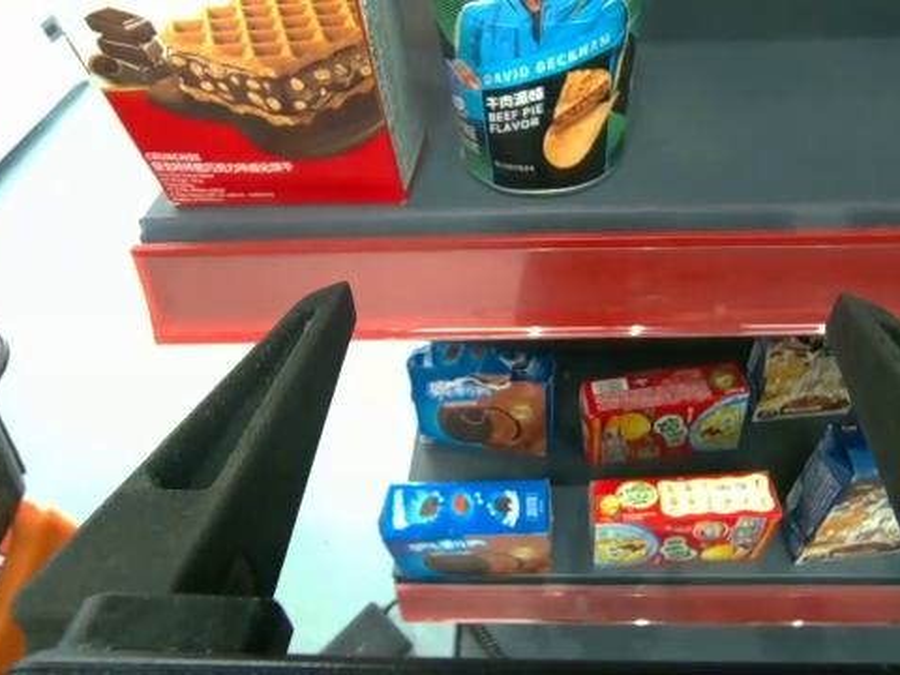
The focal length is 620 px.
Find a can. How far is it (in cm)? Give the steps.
Pixel: (540, 85)
Endpoints: (452, 96), (625, 96)
Apparent size = 625 - 452 = 173 px
Actual size ≈ 5.9 cm
Distance = focal length * actual size / apparent size = 620 * 5.9 / 173 = 21.1 cm
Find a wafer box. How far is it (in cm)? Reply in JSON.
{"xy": [263, 94], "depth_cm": 19.5}
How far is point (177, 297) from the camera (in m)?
0.23
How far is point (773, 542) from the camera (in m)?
0.52
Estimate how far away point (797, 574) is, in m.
0.50
